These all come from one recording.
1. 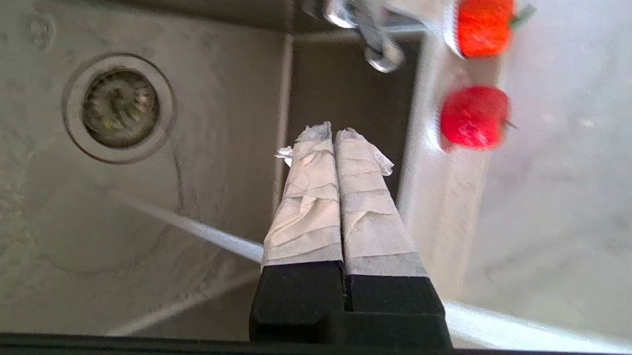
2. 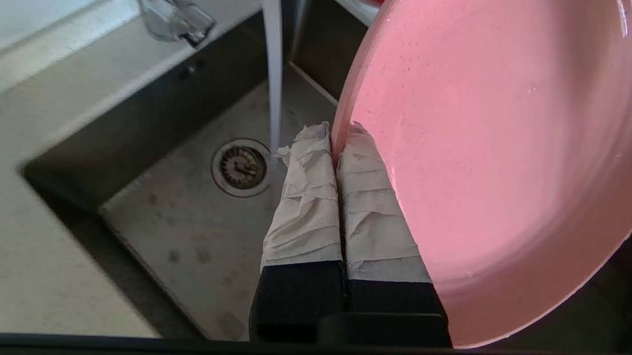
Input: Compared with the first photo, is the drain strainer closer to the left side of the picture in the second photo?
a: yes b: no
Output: b
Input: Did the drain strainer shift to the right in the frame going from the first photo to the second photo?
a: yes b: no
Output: a
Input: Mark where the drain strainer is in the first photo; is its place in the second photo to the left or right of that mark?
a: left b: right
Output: b
